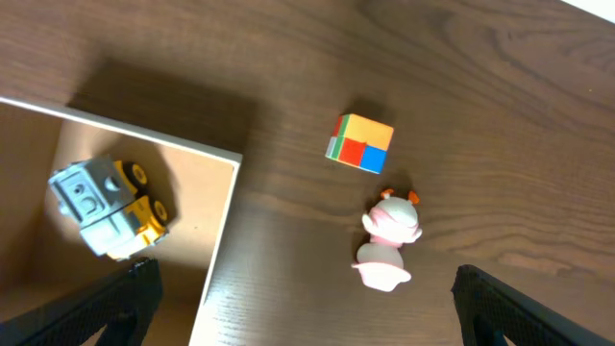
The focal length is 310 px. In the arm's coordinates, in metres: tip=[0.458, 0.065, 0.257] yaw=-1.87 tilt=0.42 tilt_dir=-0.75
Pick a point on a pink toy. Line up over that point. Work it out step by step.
Pink toy: at (391, 220)
Spot straight below the gripper: (261, 189)
Gap right in the image ≈ 0.141 m
Gap up in the image ≈ -0.033 m
Image right, in the arm's axes = (cos(yaw), sin(yaw)) = (cos(-1.87), sin(-1.87)) = (-0.295, -0.956)
Image up, in the arm's axes = (-sin(yaw), cos(yaw)) = (0.956, -0.295)
Move = gap right × image right + gap up × image up = 0.141 × (-0.295, -0.956) + (-0.033) × (0.956, -0.295) = (-0.073, -0.125) m
New position = tip + move = (0.458, 0.065) + (-0.073, -0.125) = (0.385, -0.060) m
Length of the move = √((-0.073)² + (-0.125)²) = 0.145 m
Already lined up (within 0.02 m)? 0.145 ≥ 0.02, so no
